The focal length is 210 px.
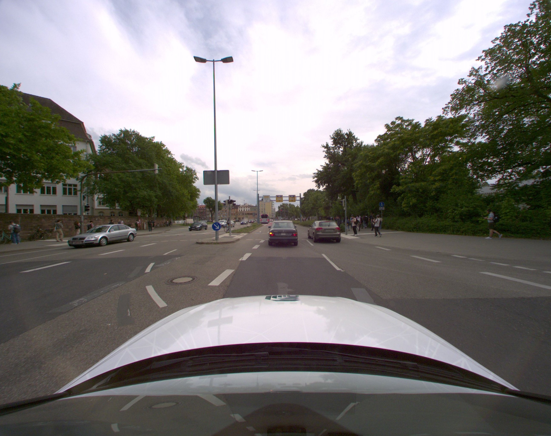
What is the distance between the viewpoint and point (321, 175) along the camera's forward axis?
4072cm

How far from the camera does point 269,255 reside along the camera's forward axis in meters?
8.34

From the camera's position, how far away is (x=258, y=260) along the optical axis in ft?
24.2

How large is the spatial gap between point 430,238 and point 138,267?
15990mm

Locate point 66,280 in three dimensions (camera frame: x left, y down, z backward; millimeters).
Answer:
(5347, 1588, -5174)

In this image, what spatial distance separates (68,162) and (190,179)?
29.9 m

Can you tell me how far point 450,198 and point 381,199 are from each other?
41.5 ft

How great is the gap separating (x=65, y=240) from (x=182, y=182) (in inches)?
1174

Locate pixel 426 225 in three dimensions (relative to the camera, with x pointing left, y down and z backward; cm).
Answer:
(-1198, 69, -1677)

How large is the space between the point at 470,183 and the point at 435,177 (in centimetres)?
397

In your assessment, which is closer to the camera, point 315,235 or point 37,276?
point 37,276

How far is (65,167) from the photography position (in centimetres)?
1432

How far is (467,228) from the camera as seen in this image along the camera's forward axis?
1429 centimetres

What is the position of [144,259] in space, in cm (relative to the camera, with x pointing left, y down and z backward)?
(514, 160, -788)

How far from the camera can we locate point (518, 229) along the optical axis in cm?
1255

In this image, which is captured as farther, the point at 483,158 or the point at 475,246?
the point at 483,158

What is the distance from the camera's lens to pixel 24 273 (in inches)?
246

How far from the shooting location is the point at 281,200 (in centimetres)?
5236

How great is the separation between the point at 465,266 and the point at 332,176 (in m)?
34.4

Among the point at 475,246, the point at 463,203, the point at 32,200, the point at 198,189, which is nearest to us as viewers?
the point at 475,246

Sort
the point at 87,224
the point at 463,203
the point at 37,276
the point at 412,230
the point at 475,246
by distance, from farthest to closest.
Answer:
the point at 87,224 → the point at 412,230 → the point at 463,203 → the point at 475,246 → the point at 37,276

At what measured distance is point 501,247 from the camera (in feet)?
32.7
